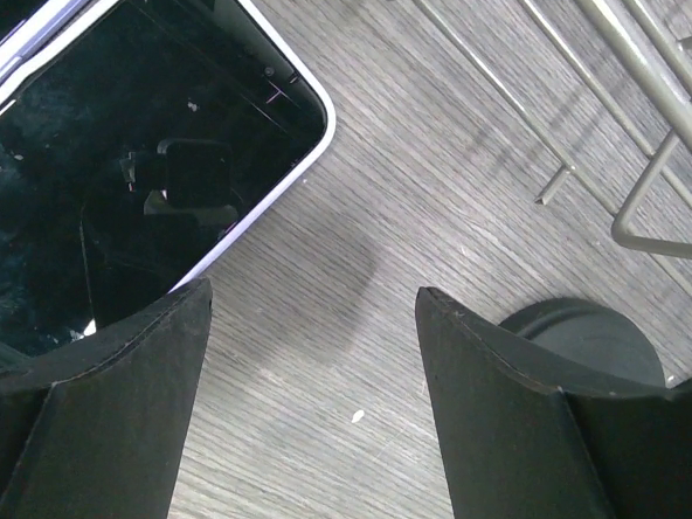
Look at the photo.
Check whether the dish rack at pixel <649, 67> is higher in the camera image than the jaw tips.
Yes.

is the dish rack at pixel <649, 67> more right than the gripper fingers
Yes

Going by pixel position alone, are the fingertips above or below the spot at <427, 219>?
Below.

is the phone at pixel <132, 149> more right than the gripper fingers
No

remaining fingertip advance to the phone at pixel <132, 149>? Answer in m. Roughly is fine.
Approx. 0.03 m.

